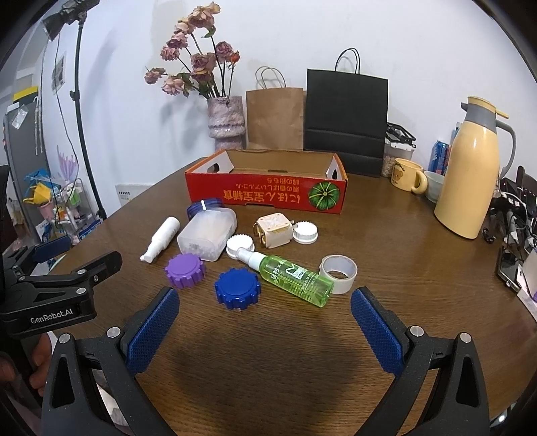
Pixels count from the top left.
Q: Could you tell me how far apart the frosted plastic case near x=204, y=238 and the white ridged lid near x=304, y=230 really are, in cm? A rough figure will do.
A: About 15 centimeters
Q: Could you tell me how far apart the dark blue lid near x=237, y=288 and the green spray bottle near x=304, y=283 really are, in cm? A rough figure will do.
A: About 7 centimeters
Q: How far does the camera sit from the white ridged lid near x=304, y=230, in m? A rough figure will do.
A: About 0.31 meters
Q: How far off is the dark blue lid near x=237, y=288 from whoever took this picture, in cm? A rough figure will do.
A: About 22 centimeters
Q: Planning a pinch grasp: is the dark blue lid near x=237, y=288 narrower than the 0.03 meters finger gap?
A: Nope
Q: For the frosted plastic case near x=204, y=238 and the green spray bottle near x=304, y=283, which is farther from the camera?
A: The frosted plastic case
